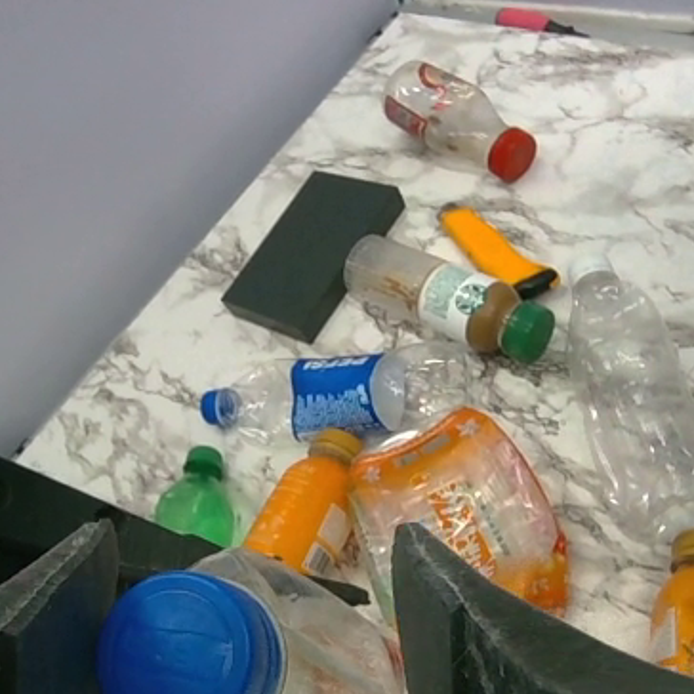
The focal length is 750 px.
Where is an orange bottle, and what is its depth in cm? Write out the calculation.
Position in the image: (302, 529)
Endpoints: (279, 480), (347, 514)
Apparent size = √((347 − 279)² + (514 − 480)²) = 76 px
Real size ≈ 5.4 cm
Depth = focal length × real size / apparent size = 750 × 5.4 / 76 = 53.3 cm
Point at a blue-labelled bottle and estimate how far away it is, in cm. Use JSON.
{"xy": [237, 666], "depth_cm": 11.5}
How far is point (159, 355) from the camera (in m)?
0.723
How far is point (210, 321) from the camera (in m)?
0.713
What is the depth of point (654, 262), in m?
0.543
